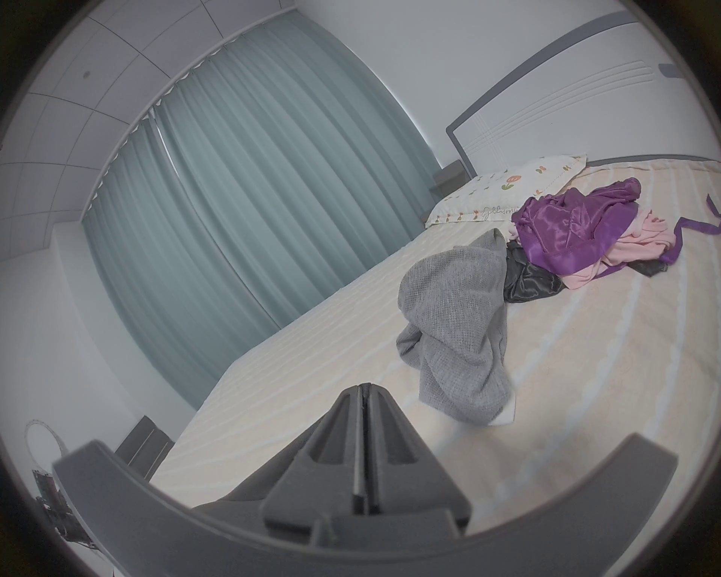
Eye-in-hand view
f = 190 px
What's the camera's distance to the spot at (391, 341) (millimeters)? 368 millimeters
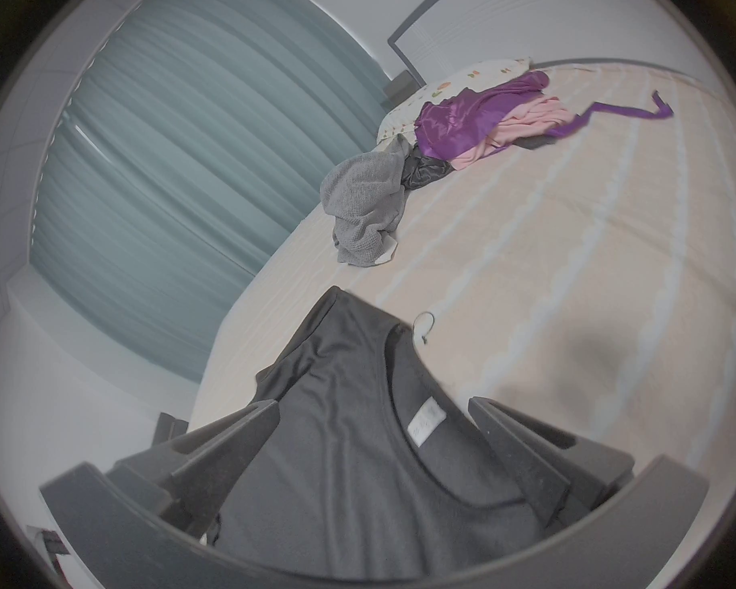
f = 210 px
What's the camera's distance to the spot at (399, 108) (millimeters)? 751 millimeters
